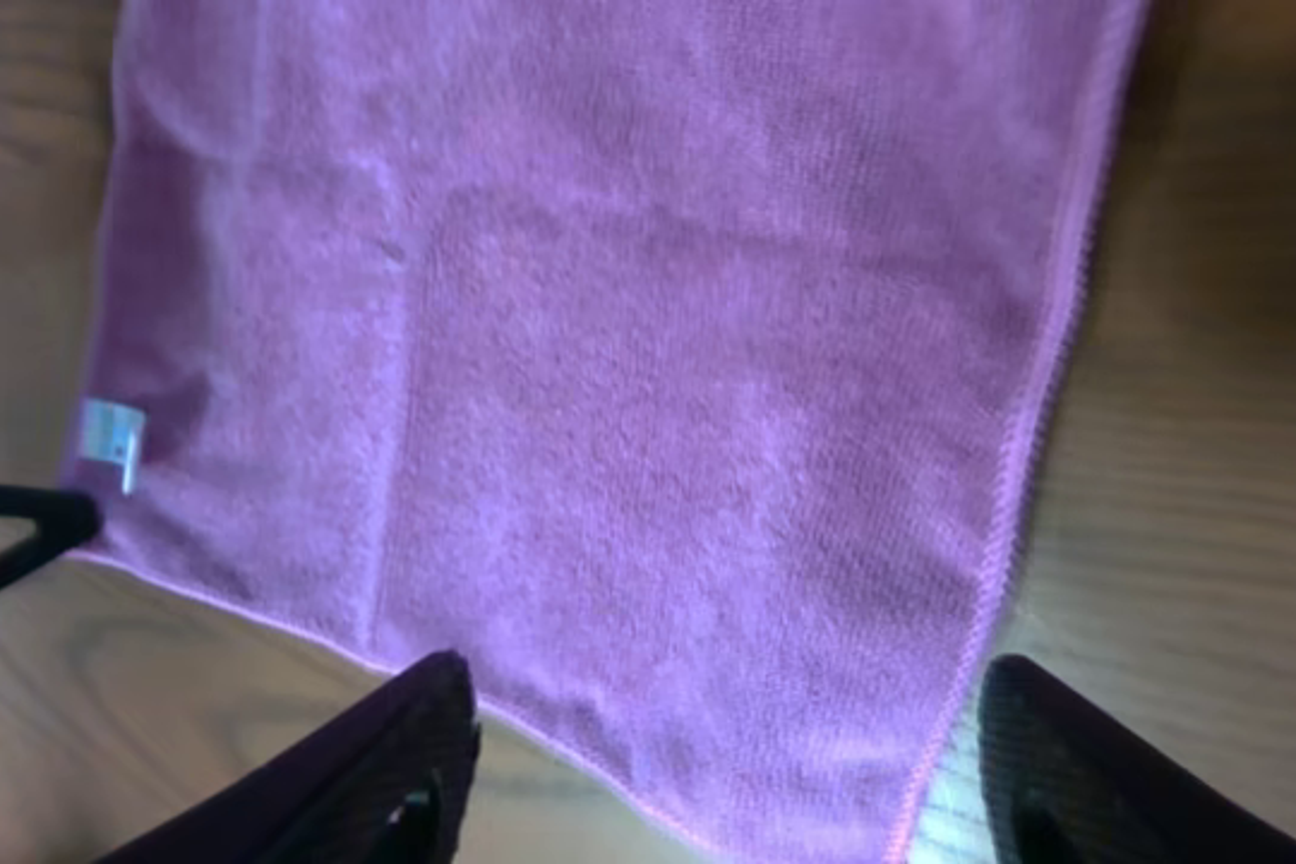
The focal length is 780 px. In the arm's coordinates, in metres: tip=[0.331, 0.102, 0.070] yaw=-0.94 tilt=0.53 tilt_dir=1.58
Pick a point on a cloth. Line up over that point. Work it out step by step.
Cloth: pixel (591, 274)
Going straight down, the gripper lands at: (884, 547)
Error right in the image ≈ -0.076 m
Error up in the image ≈ 0.059 m
Image right, in the arm's axes = (cos(yaw), sin(yaw)) = (cos(-0.94), sin(-0.94)) = (0.590, -0.808)
Image up, in the arm's axes = (-sin(yaw), cos(yaw)) = (0.808, 0.590)
Move = error right * image right + error up * image up = -0.076 * (0.590, -0.808) + 0.059 * (0.808, 0.590) = (0.003, 0.096) m
Target = tip + move = (0.331, 0.102) + (0.003, 0.096) = (0.334, 0.198) m
Length of the move = sqrt(0.003^2 + 0.096^2) = 0.096 m
Already lined up (within 0.02 m)? 0.096 >= 0.02, so no
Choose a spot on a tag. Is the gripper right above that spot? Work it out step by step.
Tag: pixel (111, 421)
Going straight down, the gripper lands at: (884, 547)
Error right in the image ≈ -0.288 m
Error up in the image ≈ 0.011 m
Image right, in the arm's axes = (cos(yaw), sin(yaw)) = (cos(-0.94), sin(-0.94)) = (0.590, -0.808)
Image up, in the arm's axes = (-sin(yaw), cos(yaw)) = (0.808, 0.590)
Move = error right * image right + error up * image up = -0.288 * (0.590, -0.808) + 0.011 * (0.808, 0.590) = (-0.161, 0.239) m
Target = tip + move = (0.331, 0.102) + (-0.161, 0.239) = (0.170, 0.341) m
Length of the move = sqrt((-0.161)^2 + 0.239^2) = 0.288 m
Lined up (within 0.02 m)? 0.288 >= 0.02, so no
